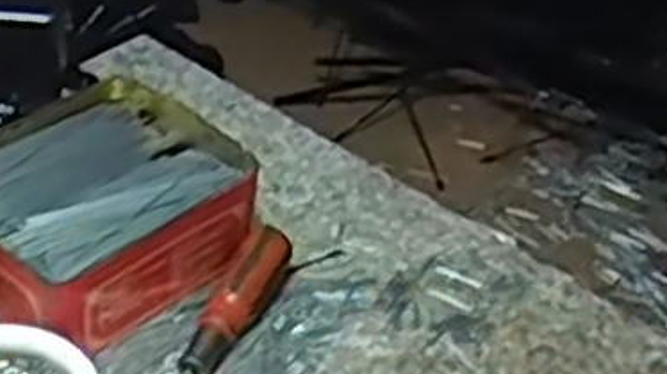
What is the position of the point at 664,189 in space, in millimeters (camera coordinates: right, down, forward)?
(179, 1, 684)

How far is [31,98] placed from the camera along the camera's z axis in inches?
24.27

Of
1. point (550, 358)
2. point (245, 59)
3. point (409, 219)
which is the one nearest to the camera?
point (550, 358)

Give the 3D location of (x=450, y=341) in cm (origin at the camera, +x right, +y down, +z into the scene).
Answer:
(5.0, 6.7, 53.5)

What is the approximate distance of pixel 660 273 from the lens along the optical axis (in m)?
0.628

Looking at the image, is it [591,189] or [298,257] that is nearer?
[298,257]

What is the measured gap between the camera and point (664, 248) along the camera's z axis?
25.38 inches

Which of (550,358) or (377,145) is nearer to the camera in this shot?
(550,358)

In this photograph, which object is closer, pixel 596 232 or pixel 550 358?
pixel 550 358

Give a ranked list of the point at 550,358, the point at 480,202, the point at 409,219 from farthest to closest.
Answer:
the point at 480,202 > the point at 409,219 > the point at 550,358

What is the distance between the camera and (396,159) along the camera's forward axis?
68.0 cm

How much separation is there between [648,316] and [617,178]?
0.128 metres

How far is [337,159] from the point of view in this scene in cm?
62.6

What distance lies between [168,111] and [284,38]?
0.747ft

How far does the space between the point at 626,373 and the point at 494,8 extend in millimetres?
282

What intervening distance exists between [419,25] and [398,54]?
2.7 centimetres

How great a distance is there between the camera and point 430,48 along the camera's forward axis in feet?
2.487

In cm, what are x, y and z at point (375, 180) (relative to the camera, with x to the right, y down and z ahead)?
(2.1, -0.3, 61.7)

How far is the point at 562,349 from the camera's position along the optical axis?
0.541 m

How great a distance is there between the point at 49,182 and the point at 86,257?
0.040 meters

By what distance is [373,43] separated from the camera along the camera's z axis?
784 millimetres

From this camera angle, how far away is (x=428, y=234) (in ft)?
1.950

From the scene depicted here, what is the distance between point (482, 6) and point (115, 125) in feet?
0.888
